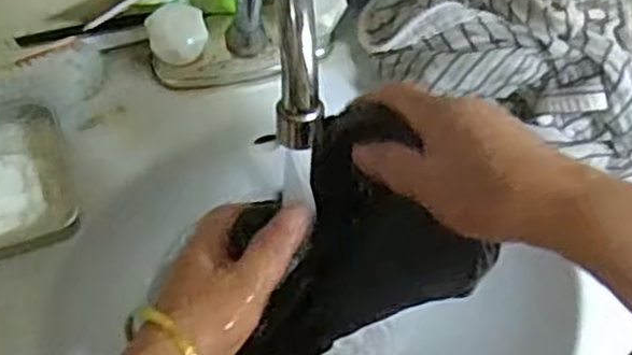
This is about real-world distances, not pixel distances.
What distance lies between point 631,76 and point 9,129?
0.408 metres

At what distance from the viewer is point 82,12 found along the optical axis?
556 millimetres

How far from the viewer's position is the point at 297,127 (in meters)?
0.378

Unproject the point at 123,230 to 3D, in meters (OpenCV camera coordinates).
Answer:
(-0.146, 0.041, 0.583)

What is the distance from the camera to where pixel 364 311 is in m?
0.448

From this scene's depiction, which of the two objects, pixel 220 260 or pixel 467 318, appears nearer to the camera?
pixel 220 260

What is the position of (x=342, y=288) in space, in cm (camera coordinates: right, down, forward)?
(1.4, 6.2, 45.1)

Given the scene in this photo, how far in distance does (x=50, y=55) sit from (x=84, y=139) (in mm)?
66

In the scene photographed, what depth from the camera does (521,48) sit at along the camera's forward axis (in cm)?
52.5

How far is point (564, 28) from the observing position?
19.77 inches

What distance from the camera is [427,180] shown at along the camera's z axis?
1.277 feet

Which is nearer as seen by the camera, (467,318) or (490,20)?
(490,20)

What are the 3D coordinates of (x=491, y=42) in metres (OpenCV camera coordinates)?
(0.114, -0.090, 0.529)

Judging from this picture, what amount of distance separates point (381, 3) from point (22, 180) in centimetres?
28.4

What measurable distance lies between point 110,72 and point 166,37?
57 millimetres

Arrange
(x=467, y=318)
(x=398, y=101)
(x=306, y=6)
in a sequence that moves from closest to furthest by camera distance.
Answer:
(x=306, y=6)
(x=398, y=101)
(x=467, y=318)

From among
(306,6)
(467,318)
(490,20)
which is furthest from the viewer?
(467,318)

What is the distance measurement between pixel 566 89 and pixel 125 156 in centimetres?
30.8

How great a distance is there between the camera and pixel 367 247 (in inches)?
17.64

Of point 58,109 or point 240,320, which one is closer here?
point 240,320

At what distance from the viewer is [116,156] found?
1.861 feet

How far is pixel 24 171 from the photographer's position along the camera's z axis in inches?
20.30

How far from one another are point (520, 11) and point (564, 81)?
0.056 metres
